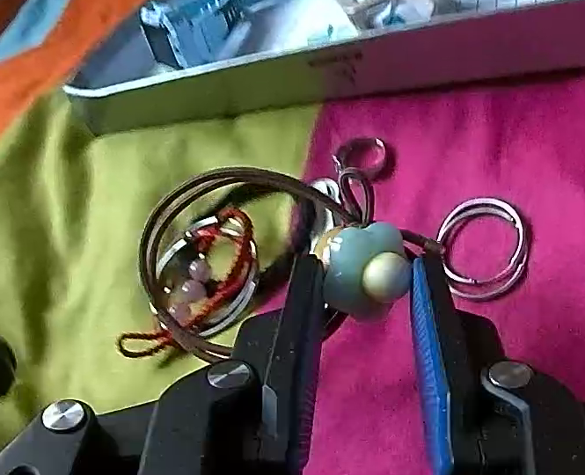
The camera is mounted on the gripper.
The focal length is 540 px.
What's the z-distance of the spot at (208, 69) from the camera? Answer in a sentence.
It's 23 centimetres away.

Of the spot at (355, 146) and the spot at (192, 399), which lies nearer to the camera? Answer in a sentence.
The spot at (192, 399) is the nearer one.

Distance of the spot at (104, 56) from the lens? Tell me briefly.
Depth: 33 centimetres.

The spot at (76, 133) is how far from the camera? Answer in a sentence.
The spot at (76, 133) sits about 31 centimetres away.

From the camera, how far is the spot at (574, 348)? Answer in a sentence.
I'd say 13 centimetres.

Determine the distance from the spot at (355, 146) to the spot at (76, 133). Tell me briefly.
About 19 centimetres, straight-line.

